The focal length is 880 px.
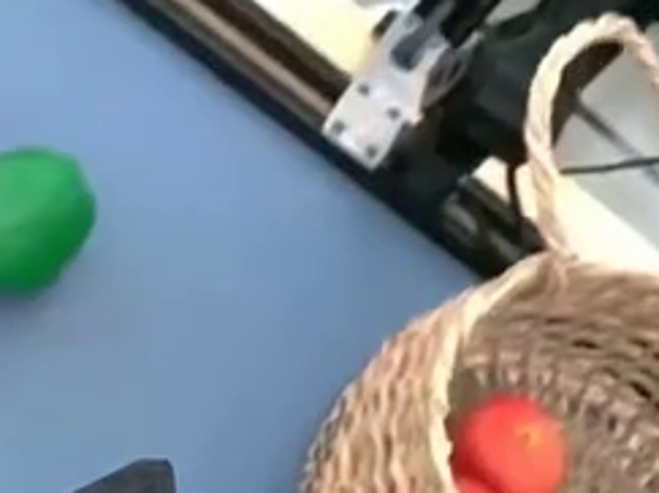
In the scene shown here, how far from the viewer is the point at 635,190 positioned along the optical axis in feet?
7.66

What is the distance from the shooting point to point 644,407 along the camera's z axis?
598 millimetres

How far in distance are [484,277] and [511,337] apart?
0.12 meters

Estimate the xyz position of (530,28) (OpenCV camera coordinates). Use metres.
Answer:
(0.131, -0.140, 0.575)

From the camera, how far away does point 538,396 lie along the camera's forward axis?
60.3 cm

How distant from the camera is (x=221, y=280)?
0.57 meters

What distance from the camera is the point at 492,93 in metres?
0.59

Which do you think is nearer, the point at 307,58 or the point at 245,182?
the point at 245,182

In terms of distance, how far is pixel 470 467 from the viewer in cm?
51.5

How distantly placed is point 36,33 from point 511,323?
35.8 cm

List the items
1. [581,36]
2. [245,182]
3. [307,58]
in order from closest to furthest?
[581,36]
[245,182]
[307,58]

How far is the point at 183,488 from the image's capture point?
481 mm

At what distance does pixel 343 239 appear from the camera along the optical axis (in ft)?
2.09

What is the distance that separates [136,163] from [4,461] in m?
0.22

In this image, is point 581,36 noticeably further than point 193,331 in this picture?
No

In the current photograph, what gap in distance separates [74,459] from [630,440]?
38.5cm

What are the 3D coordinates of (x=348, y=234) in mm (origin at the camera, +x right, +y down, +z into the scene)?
(15, -8, 641)

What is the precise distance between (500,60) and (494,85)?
0.02 metres

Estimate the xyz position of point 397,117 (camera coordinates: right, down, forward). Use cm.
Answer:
(5.4, -9.8, 69.2)

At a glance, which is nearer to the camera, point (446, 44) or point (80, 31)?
point (80, 31)

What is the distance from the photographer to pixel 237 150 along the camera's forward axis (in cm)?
63.3

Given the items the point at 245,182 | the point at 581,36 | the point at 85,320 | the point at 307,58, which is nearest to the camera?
the point at 581,36

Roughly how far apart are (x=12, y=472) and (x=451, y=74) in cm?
38.5
